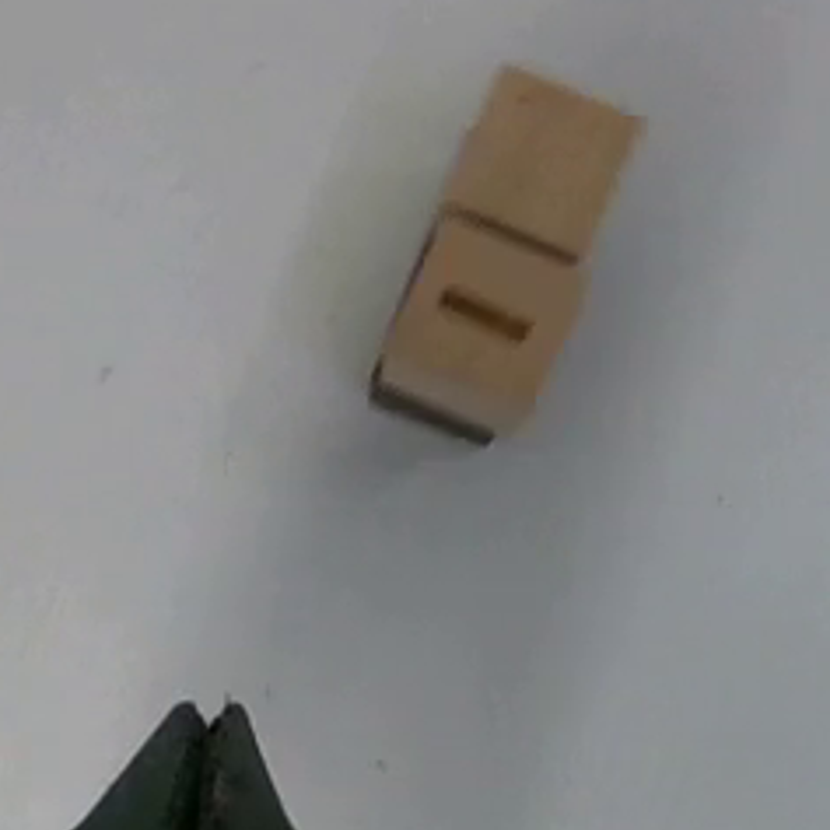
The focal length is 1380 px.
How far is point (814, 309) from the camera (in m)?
0.316
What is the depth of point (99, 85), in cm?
32.8
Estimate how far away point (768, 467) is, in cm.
31.4
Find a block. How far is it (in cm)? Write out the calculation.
Location: (548, 145)
Edges: (471, 133), (610, 191)
Apparent size = sqrt((610 - 471)**2 + (191 - 133)**2) = 151 px
True size ~ 2.9 cm
Distance from the camera = focal length * true size / apparent size = 1380 * 2.9 / 151 = 26.5 cm
